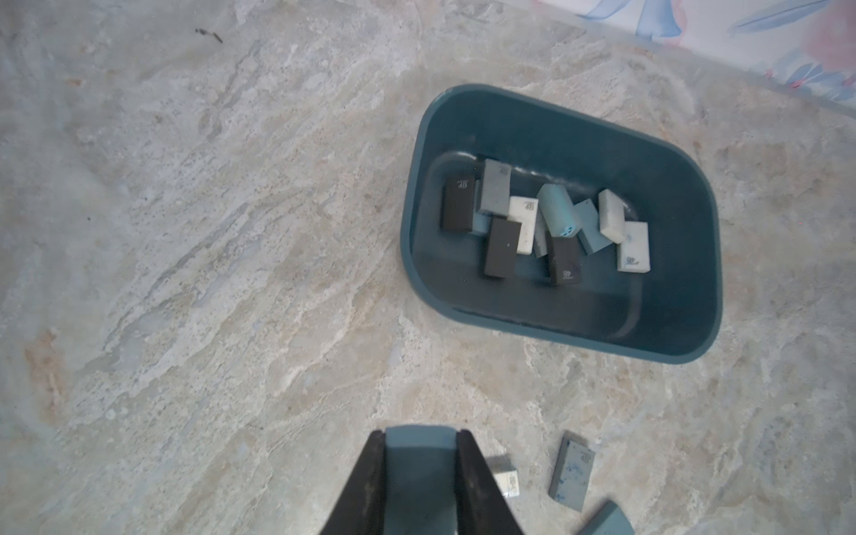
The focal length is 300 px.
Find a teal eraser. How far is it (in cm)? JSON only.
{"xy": [554, 199], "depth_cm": 25.4}
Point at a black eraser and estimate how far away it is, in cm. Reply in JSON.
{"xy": [504, 236], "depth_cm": 24.7}
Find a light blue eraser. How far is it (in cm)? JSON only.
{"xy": [607, 515], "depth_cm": 23.6}
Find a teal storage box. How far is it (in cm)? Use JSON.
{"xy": [652, 316], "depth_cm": 26.4}
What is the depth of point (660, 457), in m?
0.263
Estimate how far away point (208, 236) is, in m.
0.228
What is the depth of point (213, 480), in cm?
20.2
